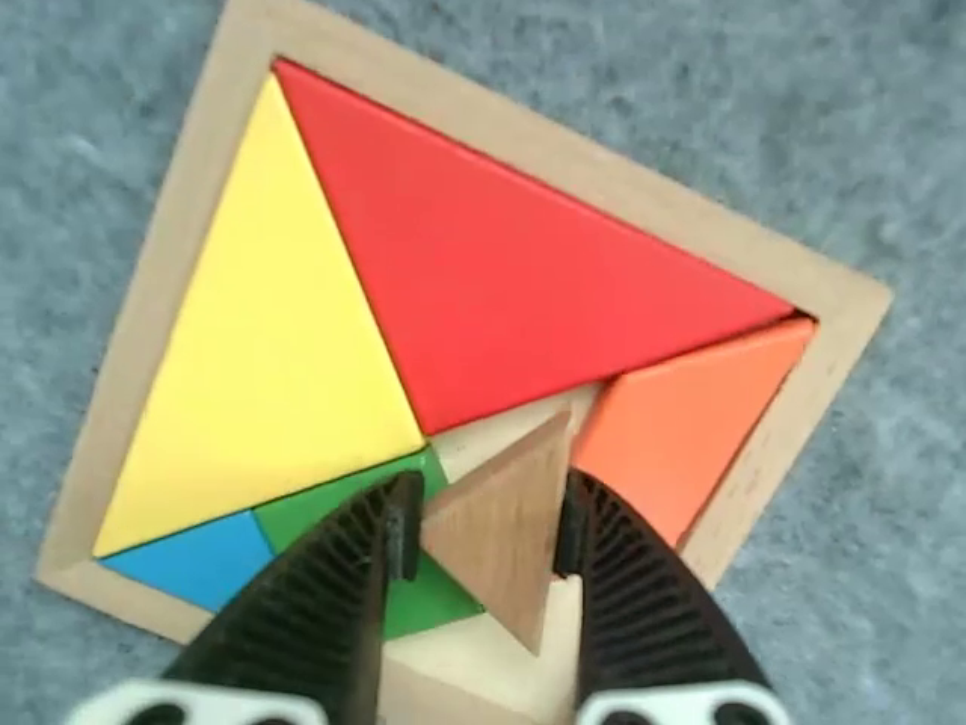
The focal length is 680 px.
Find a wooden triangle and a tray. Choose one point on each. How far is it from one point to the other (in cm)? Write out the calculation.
Wooden triangle: at (510, 550), depth ≈ 11.2 cm
Tray: at (184, 228), depth ≈ 12.0 cm
Offset in the image plane ≈ 7.9 cm
Depth offset = 12.0 − 11.2 = 0.8 cm
Total distance = √(offset in the image plane² + depth offset²) = √(7.9² + 0.8²) = 7.9 cm
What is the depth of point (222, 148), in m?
0.12
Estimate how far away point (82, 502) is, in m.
0.13
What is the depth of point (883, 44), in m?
0.12
